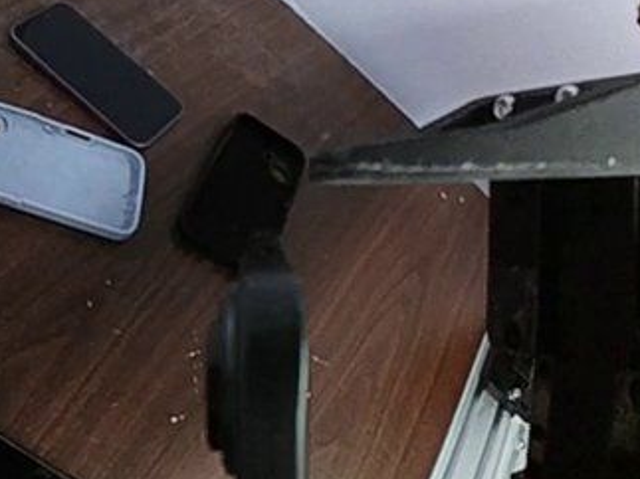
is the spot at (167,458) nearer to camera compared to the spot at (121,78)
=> yes
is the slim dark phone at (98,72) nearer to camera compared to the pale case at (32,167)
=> no
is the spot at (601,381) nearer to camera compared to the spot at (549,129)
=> no
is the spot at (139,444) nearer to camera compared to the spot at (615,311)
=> no
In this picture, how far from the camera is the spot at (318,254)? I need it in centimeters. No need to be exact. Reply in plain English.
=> Somewhere near 55 cm.
